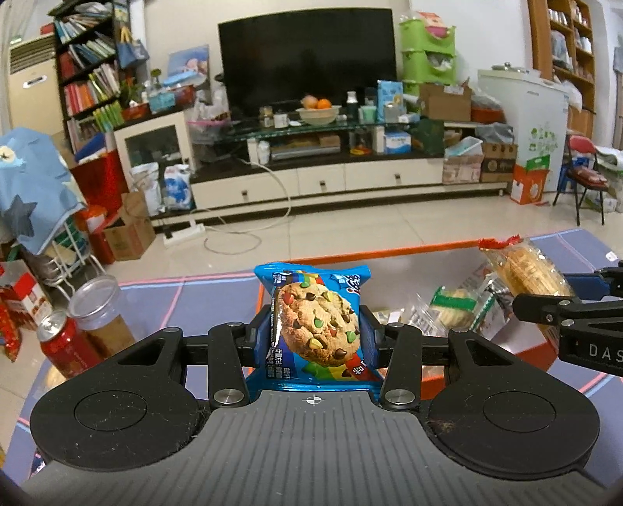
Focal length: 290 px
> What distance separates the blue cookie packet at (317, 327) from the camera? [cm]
Measured from the camera, the blue cookie packet at (317, 327) is 12.4 centimeters away.
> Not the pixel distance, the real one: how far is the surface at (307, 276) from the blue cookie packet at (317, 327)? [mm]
Straight-line distance, the surface at (307, 276) to the blue cookie packet at (317, 327): 30 millimeters.
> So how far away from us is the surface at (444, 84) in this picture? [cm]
Measured from the camera, the surface at (444, 84) is 143.7 centimeters away.
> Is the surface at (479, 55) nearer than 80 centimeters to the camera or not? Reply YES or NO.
NO
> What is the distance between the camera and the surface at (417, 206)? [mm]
Relative to the camera, the surface at (417, 206) sits at a depth of 1576 millimeters.
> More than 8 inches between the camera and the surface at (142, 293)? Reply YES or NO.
YES
